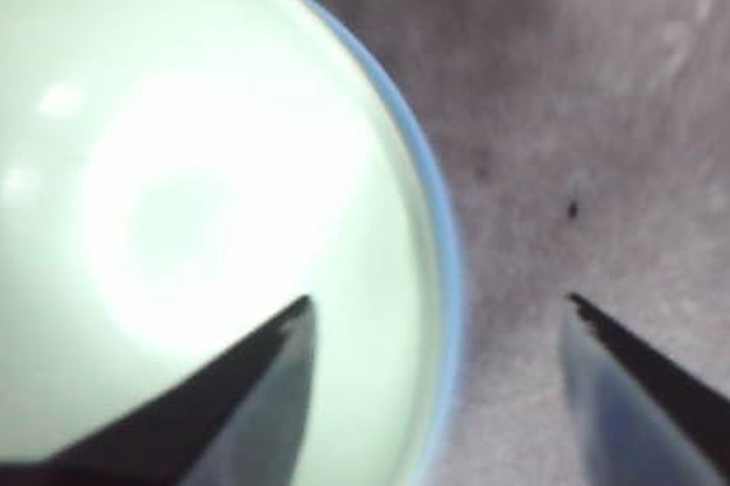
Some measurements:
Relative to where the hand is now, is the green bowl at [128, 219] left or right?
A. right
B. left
B
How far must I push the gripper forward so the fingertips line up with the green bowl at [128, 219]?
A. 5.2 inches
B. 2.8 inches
B
